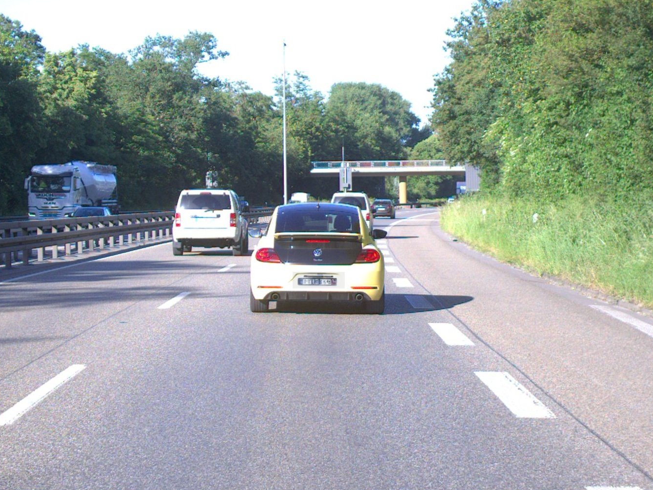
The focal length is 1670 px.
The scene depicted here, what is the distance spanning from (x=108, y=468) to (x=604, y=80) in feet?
137

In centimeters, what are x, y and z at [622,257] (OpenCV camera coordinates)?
(515, 22, 2919)

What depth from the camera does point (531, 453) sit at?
1016 cm

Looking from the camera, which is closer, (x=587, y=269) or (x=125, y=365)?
(x=125, y=365)

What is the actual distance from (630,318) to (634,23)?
68.4 feet

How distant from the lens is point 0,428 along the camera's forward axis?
10.8 meters

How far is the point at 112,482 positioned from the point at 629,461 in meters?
3.10

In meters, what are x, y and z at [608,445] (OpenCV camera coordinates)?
(1.76, 1.25, 10.48)

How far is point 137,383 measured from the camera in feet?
44.3

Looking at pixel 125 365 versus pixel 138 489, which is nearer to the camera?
pixel 138 489

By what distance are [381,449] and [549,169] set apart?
53943 mm

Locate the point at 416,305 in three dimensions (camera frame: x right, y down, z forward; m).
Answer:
(1.28, 0.85, 23.76)

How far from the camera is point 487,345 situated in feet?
57.6

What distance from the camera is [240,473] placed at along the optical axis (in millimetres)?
9255

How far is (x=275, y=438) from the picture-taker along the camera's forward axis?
34.3 feet

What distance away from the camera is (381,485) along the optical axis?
8937 millimetres

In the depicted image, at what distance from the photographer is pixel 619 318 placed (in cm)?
2145

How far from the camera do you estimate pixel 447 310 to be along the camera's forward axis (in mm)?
22775

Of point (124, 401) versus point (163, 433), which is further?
point (124, 401)

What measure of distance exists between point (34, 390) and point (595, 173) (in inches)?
1592

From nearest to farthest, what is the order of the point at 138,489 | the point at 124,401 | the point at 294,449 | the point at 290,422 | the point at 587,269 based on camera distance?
the point at 138,489 → the point at 294,449 → the point at 290,422 → the point at 124,401 → the point at 587,269

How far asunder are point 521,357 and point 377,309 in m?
4.83

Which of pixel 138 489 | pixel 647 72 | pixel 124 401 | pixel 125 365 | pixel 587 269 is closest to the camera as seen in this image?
pixel 138 489
